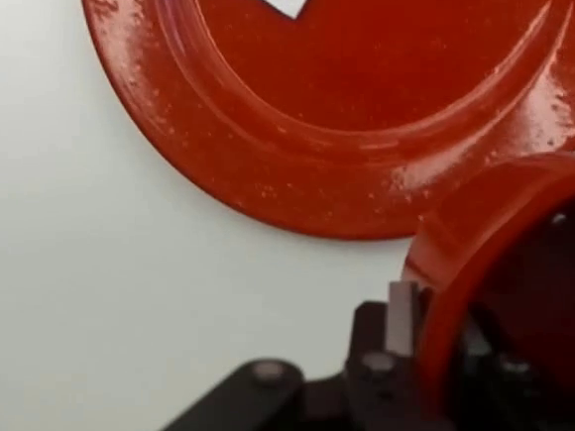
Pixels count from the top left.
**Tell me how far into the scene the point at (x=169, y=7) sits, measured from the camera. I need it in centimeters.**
Its depth is about 34.7 cm.

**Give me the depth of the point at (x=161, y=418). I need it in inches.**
16.7 in.

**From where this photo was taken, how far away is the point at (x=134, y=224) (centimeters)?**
I'd say 39.2 cm.

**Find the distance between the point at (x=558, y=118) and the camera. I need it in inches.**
Depth: 13.6 in.

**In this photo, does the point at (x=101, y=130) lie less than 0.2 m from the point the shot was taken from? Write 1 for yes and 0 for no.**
0

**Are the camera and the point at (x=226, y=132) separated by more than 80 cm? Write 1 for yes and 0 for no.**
0

